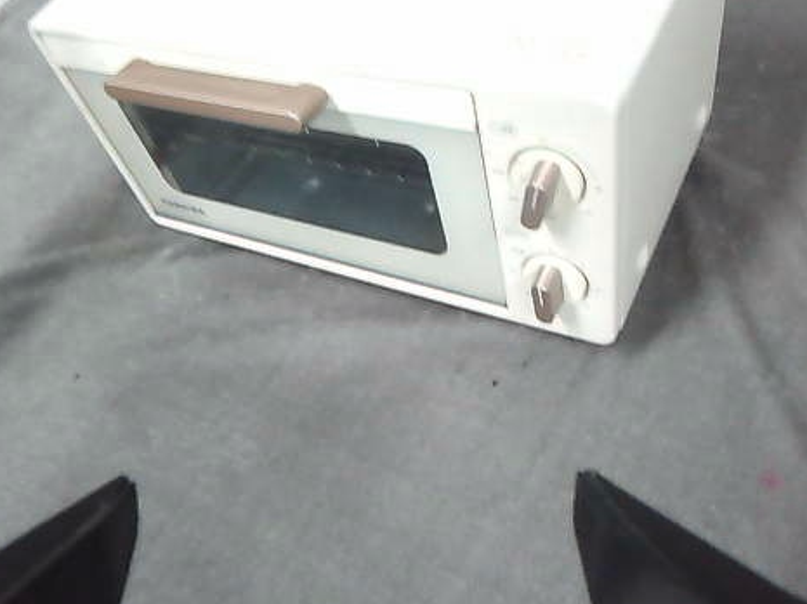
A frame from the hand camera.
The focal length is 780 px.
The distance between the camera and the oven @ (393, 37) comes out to 0.377m.
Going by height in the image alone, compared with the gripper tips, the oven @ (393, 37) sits higher.
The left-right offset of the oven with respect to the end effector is 0.018m right.
